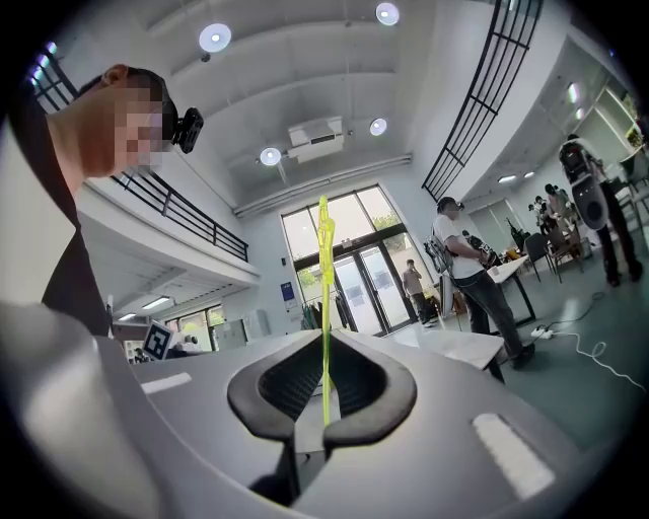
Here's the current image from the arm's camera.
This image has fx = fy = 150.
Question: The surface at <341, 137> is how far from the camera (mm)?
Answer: 3625

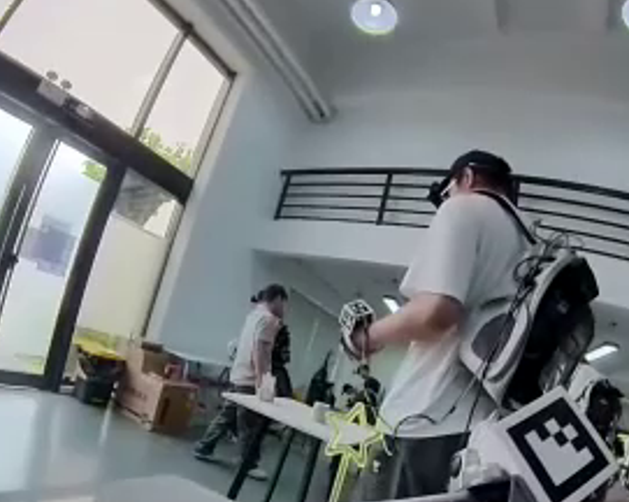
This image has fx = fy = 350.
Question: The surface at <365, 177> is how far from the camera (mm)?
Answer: 4803

